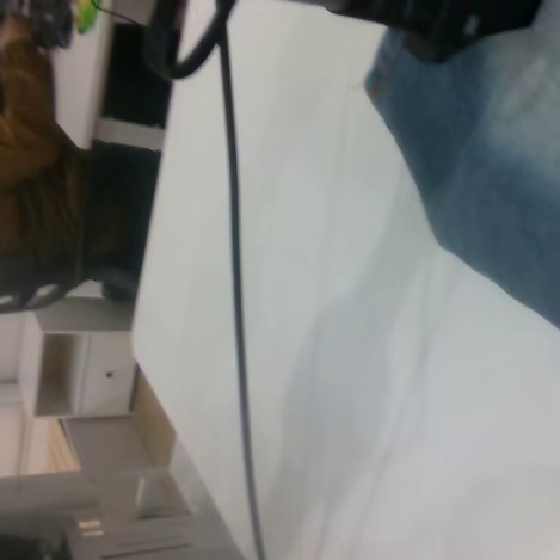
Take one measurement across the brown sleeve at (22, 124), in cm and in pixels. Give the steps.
True size ≈ 34.0 cm
Edge pixels: (22, 41), (22, 180)
Size in pixels = 180 - 41 = 139 px
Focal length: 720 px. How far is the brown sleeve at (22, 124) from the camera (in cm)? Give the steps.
Distance from the camera = focal length · true size / size in pixels = 720 · 34.0 / 139 = 176.1 cm
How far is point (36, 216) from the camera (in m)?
1.91
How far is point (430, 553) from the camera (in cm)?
40.1
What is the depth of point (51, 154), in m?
1.82
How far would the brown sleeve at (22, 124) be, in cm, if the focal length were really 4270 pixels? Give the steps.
Distance from the camera = focal length · true size / size in pixels = 4270 · 34.0 / 139 = 1044.5 cm
